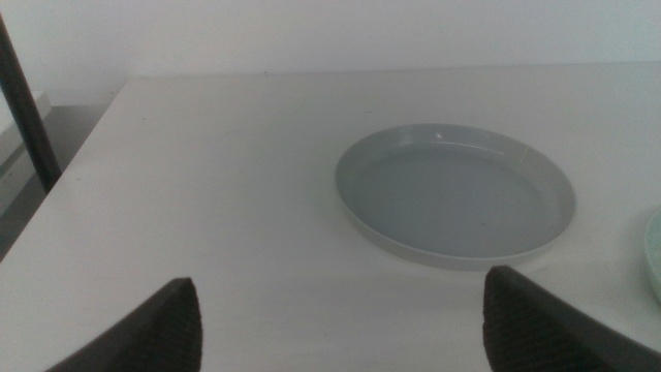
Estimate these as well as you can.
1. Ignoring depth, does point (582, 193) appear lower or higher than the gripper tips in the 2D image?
Higher.
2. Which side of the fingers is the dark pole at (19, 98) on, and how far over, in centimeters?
25.0 cm left.
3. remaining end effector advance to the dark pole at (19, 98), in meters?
0.274 m.
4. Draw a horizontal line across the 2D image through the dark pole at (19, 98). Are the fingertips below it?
Yes.
